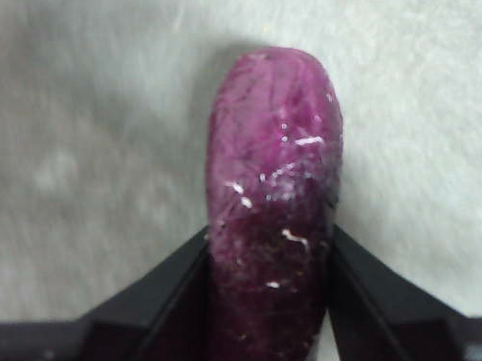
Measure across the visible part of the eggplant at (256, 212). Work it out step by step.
Real size ≈ 3.0 cm
Endpoints: (208, 212), (332, 212)
Size in the image = 332 - 208 = 124 px
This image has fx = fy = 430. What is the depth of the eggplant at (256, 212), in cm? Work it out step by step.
Depth = focal length · real size / size in the image = 430 · 3.0 / 124 = 10.4 cm
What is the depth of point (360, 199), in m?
0.149
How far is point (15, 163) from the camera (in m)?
0.157
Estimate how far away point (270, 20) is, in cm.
15.7
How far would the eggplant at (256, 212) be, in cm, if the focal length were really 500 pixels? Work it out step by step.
Depth = focal length · real size / size in the image = 500 · 3.0 / 124 = 12.1 cm
